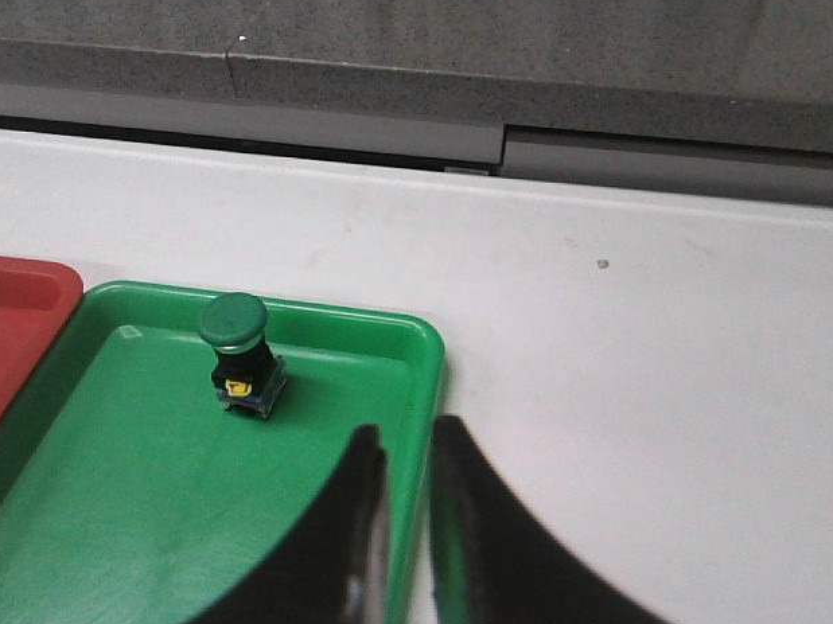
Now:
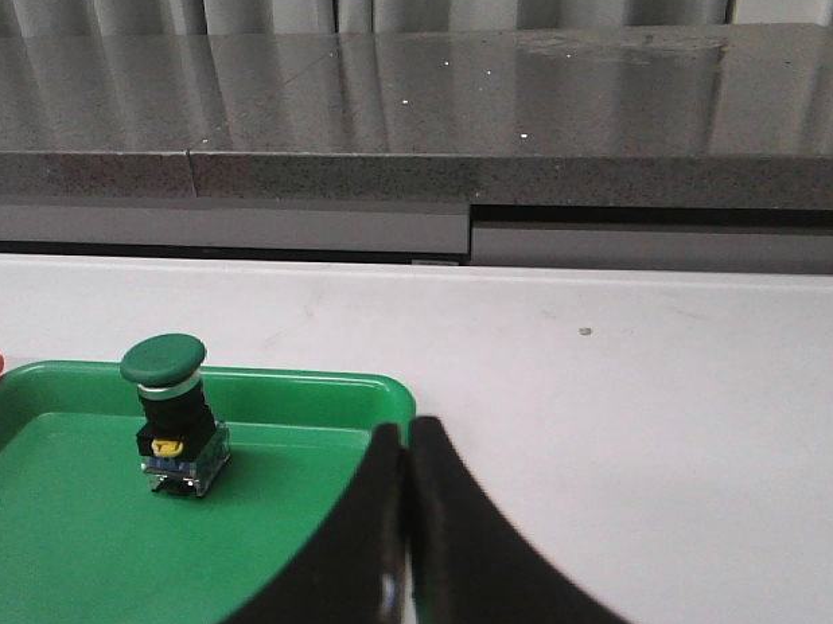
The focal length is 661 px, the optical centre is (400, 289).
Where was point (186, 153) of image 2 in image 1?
[225, 56]
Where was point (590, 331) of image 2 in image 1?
[607, 264]
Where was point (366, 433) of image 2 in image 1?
[400, 363]
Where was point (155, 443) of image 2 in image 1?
[228, 383]
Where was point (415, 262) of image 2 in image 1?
[447, 170]
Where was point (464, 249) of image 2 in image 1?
[496, 159]
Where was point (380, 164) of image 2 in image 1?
[419, 81]
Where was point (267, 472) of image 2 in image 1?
[317, 396]
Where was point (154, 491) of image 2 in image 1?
[226, 410]
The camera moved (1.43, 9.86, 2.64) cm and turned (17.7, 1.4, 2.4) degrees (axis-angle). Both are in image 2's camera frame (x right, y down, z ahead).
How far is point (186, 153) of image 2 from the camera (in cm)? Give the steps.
Same point in image 1: (225, 56)
Lens distortion: small
With the camera's turn undone = (225, 56) rotated by (-17.7, -1.4, -2.4) degrees = (213, 276)
Disparity in y = 276 - 153 = 123 px
Pixels from centre = 276 - 289 = -13 px
Depth = (focal length * move down - pixels from centre * move ahead) / disparity = (661 * 9.86 - (-13) * 2.64) / 123 = (6517.46 - (-34.32)) / 123 = 6551.78 / 123 = 53.3 cm
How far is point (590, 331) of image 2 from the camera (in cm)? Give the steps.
Same point in image 1: (607, 264)
Lens distortion: small
With the camera's turn undone = (607, 264) rotated by (-17.7, -1.4, -2.4) degrees = (599, 463)
Disparity in y = 463 - 331 = 132 px
Pixels from centre = 463 - 289 = 174 px
Depth = (focal length * move down - pixels from centre * move ahead) / disparity = (661 * 9.86 - 174 * 2.64) / 132 = (6517.46 - 459.36) / 132 = 6058.1 / 132 = 45.9 cm
